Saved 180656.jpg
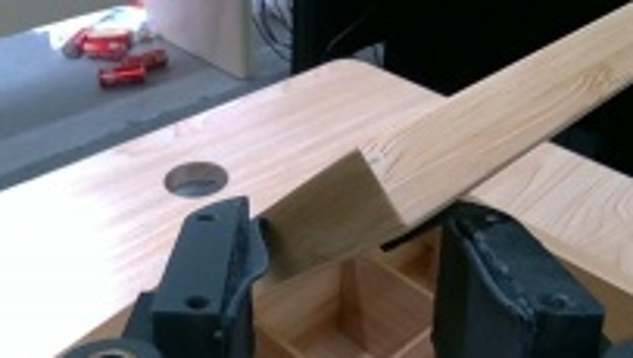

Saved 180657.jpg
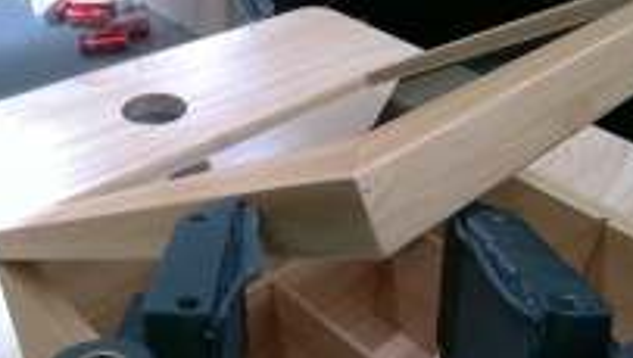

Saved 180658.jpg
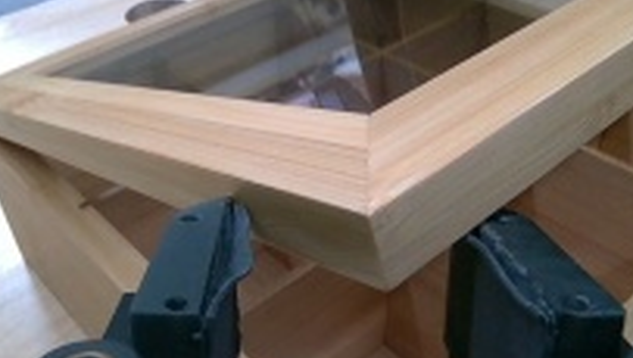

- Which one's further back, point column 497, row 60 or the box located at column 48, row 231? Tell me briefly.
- The box located at column 48, row 231.
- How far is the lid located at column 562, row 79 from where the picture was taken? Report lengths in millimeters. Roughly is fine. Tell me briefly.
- Around 105 millimeters.
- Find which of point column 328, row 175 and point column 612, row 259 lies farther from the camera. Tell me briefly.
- Point column 612, row 259 lies farther out.
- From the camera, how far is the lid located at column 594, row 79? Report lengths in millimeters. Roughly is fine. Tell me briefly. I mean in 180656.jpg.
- It's 117 millimeters away.
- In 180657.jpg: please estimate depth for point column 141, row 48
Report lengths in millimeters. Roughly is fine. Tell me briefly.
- 2158 millimeters or so.
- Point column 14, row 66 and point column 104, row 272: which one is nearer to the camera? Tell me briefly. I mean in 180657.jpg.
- Pretty sure it's point column 104, row 272.
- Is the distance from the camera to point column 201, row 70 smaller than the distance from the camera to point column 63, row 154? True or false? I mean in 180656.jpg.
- False.
